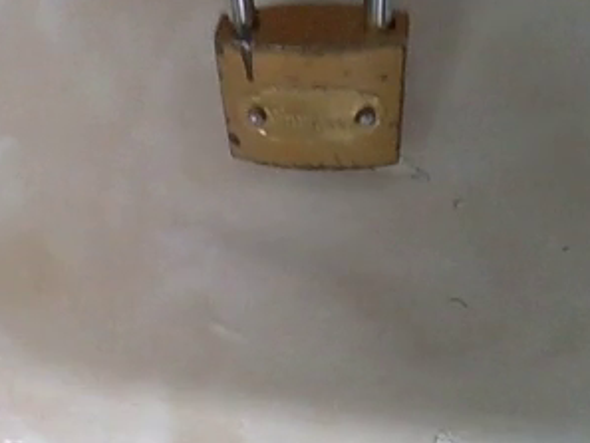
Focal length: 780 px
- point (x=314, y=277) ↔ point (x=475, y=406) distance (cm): 4
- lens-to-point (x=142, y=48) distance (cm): 15
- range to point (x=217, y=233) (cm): 15
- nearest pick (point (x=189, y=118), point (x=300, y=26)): point (x=300, y=26)
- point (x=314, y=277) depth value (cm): 15
